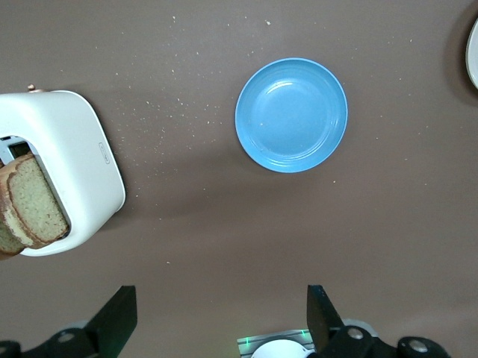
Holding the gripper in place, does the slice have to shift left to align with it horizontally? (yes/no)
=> No
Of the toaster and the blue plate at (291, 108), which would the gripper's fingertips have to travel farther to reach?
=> blue plate
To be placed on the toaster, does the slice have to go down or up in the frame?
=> up
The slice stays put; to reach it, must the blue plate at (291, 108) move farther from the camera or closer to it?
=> closer
